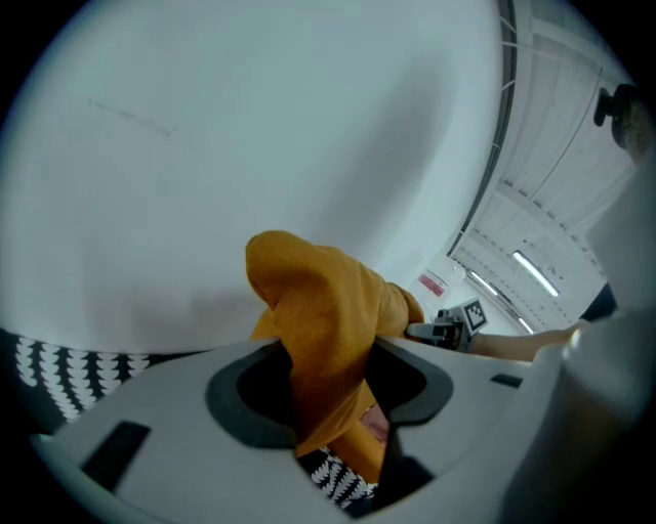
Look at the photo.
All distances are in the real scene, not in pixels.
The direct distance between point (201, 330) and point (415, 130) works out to 60.6 cm.
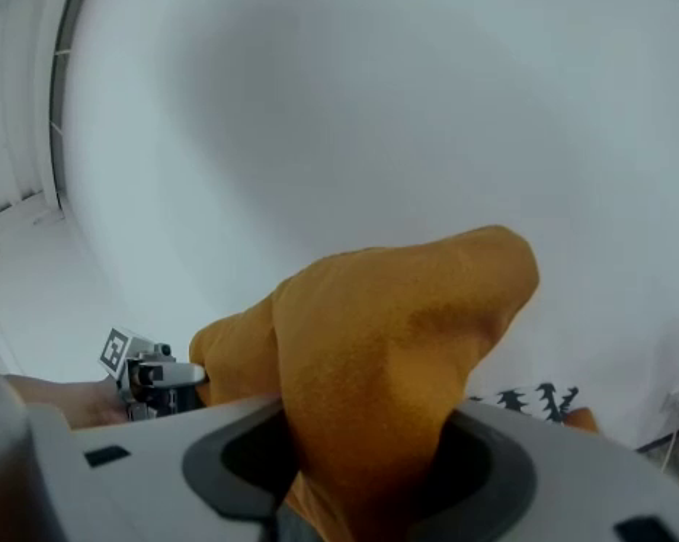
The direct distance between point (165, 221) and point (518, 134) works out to 68.5 cm.
